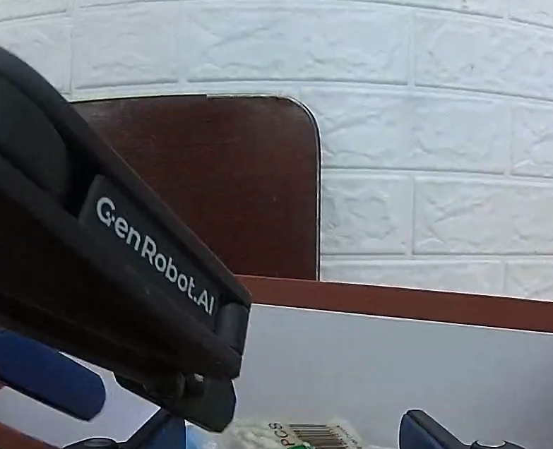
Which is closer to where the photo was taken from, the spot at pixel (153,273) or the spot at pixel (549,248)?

The spot at pixel (153,273).

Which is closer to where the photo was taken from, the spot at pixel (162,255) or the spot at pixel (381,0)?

The spot at pixel (162,255).

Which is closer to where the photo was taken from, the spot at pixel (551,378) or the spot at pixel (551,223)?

The spot at pixel (551,378).

